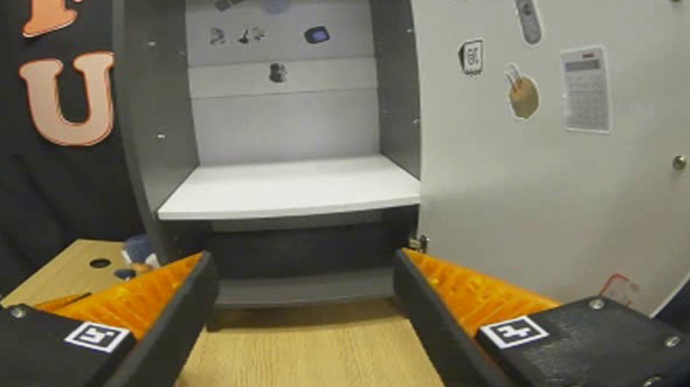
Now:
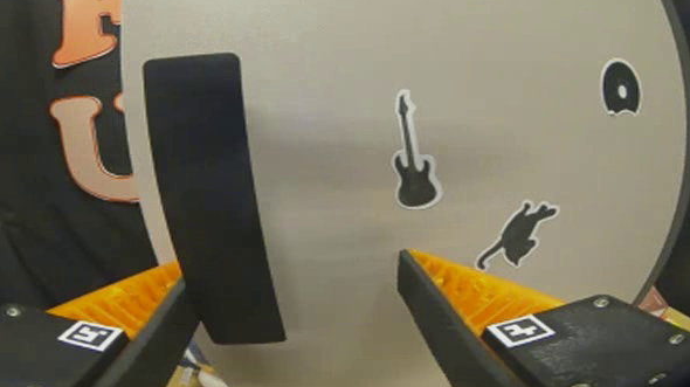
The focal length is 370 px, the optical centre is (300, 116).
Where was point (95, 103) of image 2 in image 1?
[57, 65]
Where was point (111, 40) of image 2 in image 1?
[73, 14]
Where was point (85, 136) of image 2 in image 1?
[48, 92]
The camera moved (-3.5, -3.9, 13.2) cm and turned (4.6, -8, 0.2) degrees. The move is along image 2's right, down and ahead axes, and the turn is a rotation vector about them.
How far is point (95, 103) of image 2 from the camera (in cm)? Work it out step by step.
Match in image 1: (57, 65)
Lens distortion: too large to triangulate
Estimated depth ≈ 70.6 cm
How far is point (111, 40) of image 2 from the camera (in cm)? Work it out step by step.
Match in image 1: (73, 14)
Lens distortion: too large to triangulate
Estimated depth ≈ 68.6 cm
